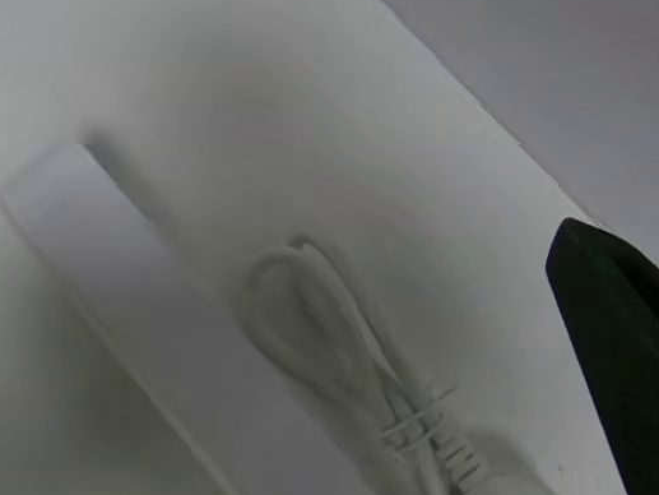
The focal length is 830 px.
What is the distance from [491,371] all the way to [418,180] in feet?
0.25

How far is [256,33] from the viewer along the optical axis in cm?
33.0

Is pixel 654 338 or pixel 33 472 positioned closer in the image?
pixel 654 338

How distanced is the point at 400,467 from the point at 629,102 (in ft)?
0.46

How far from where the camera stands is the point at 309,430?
24.8 cm

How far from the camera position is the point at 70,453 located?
26.3cm

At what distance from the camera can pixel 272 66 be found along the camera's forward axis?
0.33 metres

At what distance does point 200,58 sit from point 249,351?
0.426ft

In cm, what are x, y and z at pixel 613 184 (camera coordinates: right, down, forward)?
(10.1, -2.3, 33.1)

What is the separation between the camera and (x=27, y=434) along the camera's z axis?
260mm

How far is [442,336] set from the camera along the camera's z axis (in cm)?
31.9

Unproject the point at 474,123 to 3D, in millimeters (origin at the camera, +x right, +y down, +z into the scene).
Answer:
(55, -49, 351)

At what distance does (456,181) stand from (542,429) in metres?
0.10

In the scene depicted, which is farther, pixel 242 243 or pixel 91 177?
pixel 242 243

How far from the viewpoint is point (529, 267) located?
34.0 cm

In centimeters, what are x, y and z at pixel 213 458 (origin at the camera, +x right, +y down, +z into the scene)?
(-3.5, 6.2, 24.1)

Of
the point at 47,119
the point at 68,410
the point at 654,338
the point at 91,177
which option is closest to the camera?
the point at 654,338

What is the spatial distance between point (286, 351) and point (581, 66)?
0.449ft

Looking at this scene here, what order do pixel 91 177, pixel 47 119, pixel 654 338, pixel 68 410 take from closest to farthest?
pixel 654 338 → pixel 91 177 → pixel 68 410 → pixel 47 119

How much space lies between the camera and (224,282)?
0.977ft

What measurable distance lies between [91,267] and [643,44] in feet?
0.59

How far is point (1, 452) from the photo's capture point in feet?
0.84

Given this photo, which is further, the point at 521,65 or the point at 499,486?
the point at 521,65
